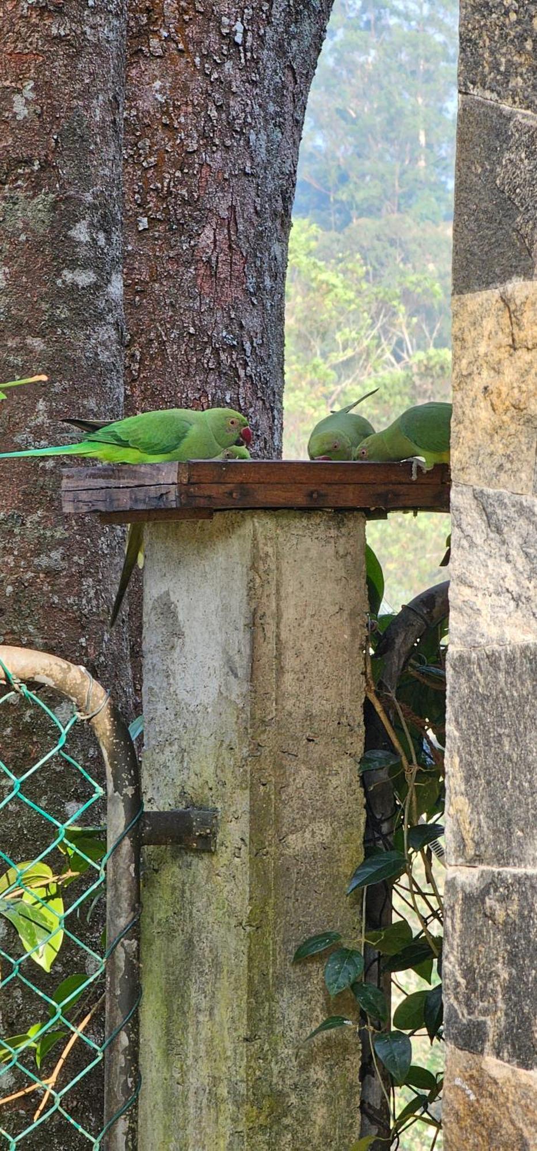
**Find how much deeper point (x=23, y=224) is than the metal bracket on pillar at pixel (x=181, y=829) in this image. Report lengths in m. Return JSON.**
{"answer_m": 0.59}

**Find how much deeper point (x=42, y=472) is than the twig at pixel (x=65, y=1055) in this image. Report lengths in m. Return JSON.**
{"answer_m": 0.46}

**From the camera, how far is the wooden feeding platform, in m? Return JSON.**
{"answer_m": 2.15}

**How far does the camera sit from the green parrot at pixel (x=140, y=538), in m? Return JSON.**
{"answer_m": 2.42}

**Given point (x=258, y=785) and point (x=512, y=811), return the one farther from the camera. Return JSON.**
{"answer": "point (x=258, y=785)"}

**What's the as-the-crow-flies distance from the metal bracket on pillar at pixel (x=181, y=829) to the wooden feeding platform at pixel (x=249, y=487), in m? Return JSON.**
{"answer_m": 0.41}

